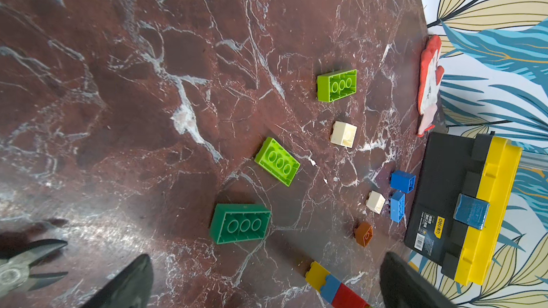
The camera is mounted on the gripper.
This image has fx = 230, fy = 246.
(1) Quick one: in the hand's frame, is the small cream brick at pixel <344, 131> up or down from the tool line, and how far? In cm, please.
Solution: down by 6.5
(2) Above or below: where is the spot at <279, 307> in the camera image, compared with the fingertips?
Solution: below
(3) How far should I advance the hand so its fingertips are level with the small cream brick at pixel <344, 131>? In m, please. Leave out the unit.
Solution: 0.241
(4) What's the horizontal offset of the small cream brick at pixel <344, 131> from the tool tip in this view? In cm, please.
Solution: right by 11.4
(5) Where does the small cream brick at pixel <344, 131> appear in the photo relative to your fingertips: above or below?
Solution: above
